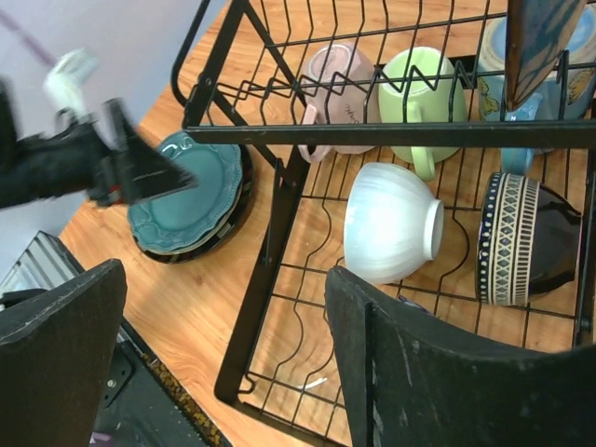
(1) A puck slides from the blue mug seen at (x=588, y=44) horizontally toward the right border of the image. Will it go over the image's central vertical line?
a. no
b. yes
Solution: a. no
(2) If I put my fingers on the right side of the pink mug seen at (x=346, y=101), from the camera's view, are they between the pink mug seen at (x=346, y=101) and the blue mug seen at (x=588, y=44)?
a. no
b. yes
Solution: b. yes
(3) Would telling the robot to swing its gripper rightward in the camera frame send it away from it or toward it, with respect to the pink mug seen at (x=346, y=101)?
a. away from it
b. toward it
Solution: b. toward it
